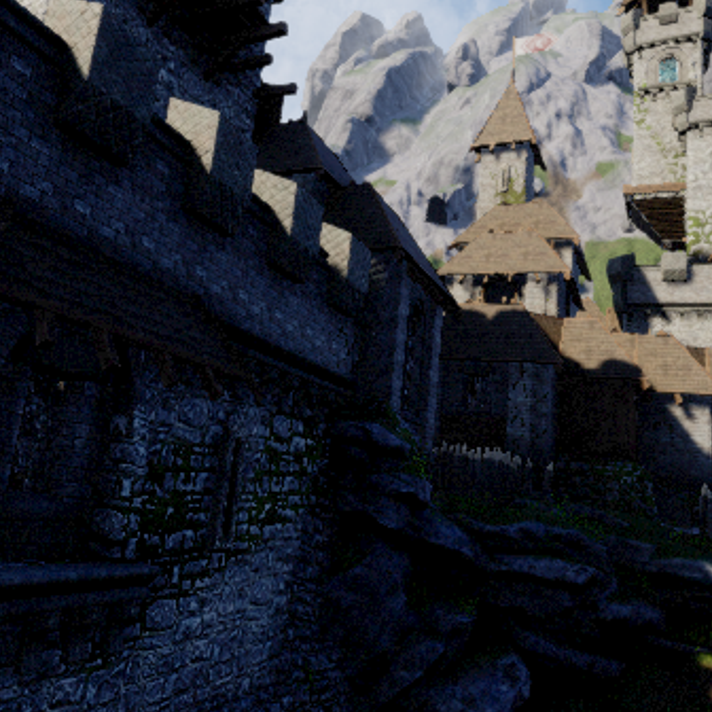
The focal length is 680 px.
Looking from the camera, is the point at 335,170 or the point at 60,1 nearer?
the point at 60,1

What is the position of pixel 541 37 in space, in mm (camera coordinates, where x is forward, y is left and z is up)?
(49257, -12638, 22632)

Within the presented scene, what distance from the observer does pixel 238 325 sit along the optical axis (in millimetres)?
12951

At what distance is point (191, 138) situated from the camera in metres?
11.4

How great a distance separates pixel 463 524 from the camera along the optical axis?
73.8ft

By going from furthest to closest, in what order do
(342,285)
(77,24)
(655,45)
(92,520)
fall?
(655,45) > (342,285) > (92,520) > (77,24)

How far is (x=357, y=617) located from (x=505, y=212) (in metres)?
31.5

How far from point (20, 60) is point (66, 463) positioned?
5939mm

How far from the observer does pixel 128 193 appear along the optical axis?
392 inches

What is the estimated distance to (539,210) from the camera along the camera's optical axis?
4328 cm

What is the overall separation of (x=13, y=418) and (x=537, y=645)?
17711 mm

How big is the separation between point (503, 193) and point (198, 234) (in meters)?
37.7

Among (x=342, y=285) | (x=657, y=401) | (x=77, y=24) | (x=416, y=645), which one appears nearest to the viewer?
(x=77, y=24)

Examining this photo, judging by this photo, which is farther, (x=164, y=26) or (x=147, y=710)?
(x=164, y=26)

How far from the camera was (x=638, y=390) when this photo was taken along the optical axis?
35.0m

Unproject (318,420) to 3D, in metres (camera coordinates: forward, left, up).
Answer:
(17.18, 1.05, -1.57)

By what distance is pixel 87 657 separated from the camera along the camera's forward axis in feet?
33.4

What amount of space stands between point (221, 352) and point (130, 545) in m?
3.47

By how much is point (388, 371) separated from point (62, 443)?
12649 mm

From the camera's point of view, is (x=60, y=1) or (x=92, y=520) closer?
(x=60, y=1)

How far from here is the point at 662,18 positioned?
201 feet

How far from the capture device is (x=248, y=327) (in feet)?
44.1

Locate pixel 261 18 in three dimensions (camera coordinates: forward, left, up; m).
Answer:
(20.51, 3.03, 10.71)
